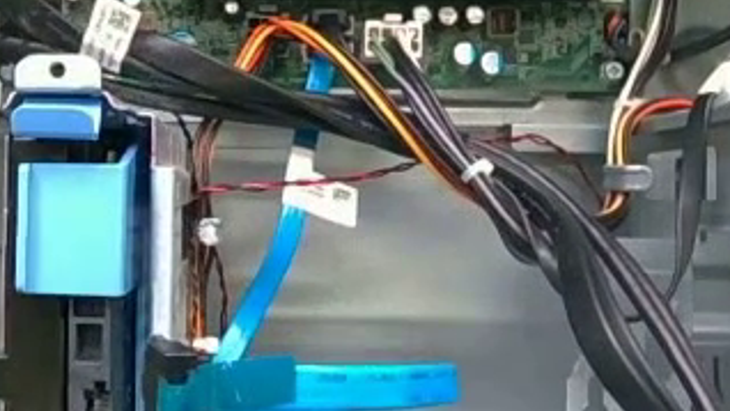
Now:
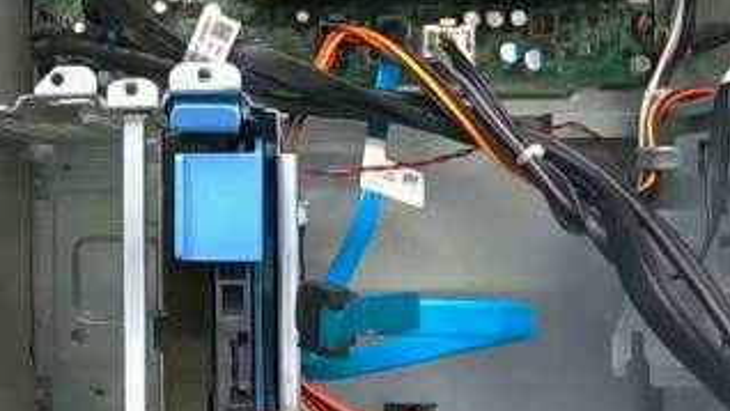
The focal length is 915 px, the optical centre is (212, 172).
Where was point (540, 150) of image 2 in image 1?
[488, 166]
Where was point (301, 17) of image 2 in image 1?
[230, 8]
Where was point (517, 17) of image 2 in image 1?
[474, 14]
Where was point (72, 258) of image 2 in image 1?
out of view
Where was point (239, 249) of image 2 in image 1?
[94, 281]
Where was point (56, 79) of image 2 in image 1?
out of view
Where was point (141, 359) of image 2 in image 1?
out of view
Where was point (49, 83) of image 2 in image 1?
out of view
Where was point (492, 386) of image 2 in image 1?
out of view
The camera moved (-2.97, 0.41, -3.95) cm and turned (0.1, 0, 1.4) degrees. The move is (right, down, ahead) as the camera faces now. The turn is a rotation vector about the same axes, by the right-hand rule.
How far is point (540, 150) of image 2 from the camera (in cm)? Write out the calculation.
Same point in image 1: (488, 166)
Lens distortion: small
Without the rotation = (488, 166) rotated by (-0.1, 0, -1.4) degrees = (488, 161)
Shift in x = 488 - 540 = -52 px
Pixels from centre = 488 - 212 = 276 px
Depth = (focal length · move right - pixels from centre · move ahead) / shift = (915 · (-2.97) - 276 · (-3.95)) / (-52) = (-2717.55 - (-1090.2)) / (-52) = -1627.35 / (-52) = 31.3 cm
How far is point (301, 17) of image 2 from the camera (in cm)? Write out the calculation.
Same point in image 1: (230, 8)
Lens distortion: small
Without the rotation = (230, 8) rotated by (-0.1, 0, -1.4) degrees = (226, 9)
Shift in x = 226 - 301 = -75 px
Pixels from centre = 226 - 212 = 14 px
Depth = (focal length · move right - pixels from centre · move ahead) / shift = (915 · (-2.97) - 14 · (-3.95)) / (-75) = (-2717.55 - (-55.3)) / (-75) = -2662.25 / (-75) = 35.5 cm
